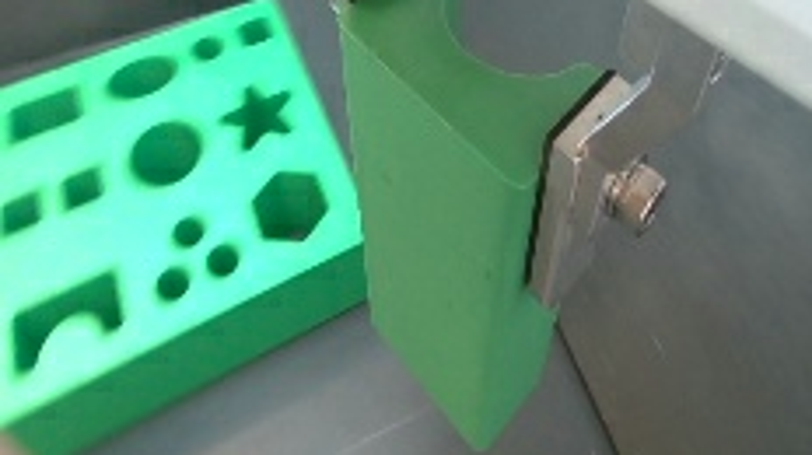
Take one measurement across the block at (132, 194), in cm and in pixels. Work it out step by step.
True size ~ 23.0 cm
Edges: (81, 65), (207, 380)
Size in pixels = sqrt((207 - 81)**2 + (380 - 65)**2) = 339 px
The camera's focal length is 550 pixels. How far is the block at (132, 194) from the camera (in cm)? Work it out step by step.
Depth = focal length * true size / size in pixels = 550 * 23.0 / 339 = 37.3 cm
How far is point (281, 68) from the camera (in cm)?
43.4
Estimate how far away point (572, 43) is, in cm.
40.3
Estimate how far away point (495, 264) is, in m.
0.126
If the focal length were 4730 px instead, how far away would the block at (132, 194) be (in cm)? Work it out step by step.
Depth = focal length * true size / size in pixels = 4730 * 23.0 / 339 = 320.9 cm
